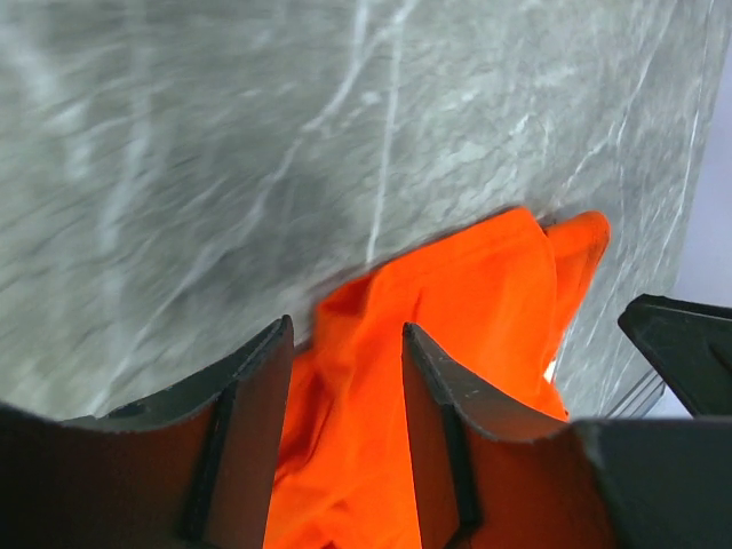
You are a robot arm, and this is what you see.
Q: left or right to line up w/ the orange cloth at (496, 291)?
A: right
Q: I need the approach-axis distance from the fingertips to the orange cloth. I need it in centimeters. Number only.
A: 6.9
